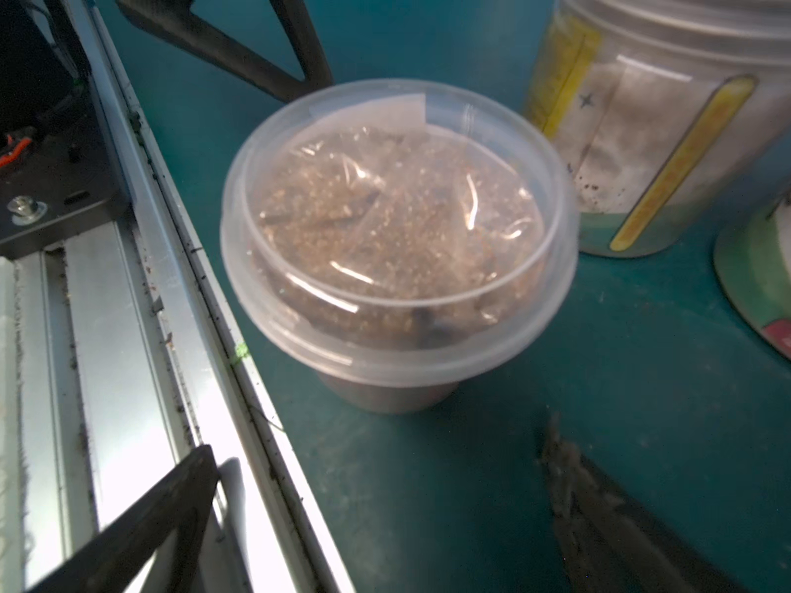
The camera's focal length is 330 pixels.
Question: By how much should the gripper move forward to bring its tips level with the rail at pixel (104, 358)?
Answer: 3.5 cm

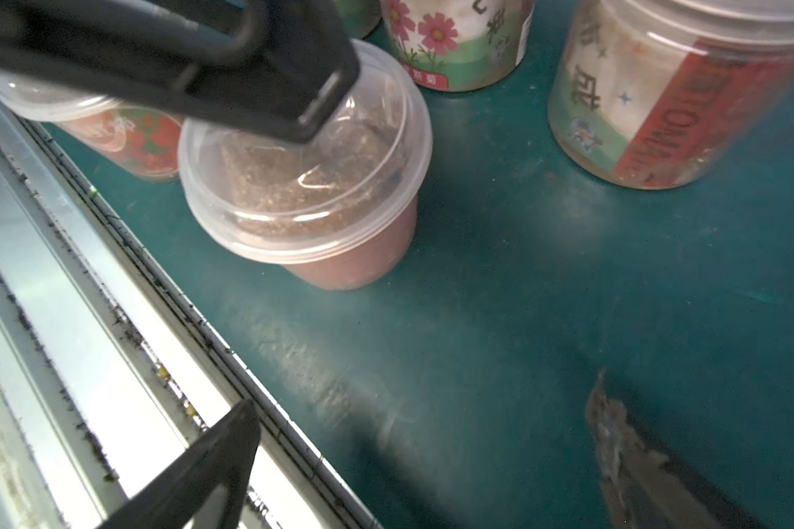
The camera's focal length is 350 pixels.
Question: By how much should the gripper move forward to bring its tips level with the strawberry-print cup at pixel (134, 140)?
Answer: 9.5 cm

